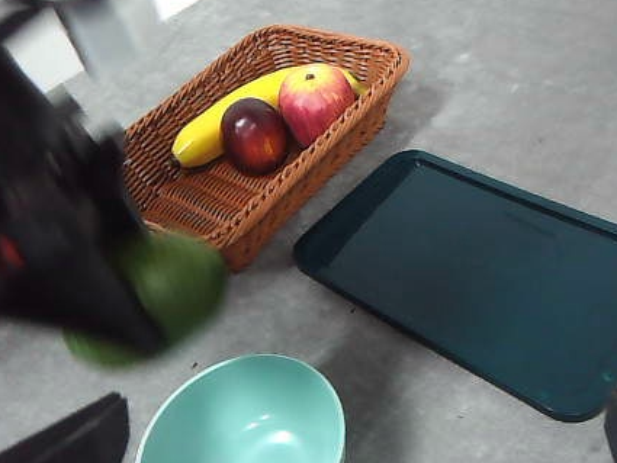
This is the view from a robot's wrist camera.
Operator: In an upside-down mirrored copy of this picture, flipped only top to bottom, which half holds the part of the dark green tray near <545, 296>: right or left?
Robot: Right.
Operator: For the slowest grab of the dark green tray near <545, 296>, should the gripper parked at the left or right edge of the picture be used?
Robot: Left.
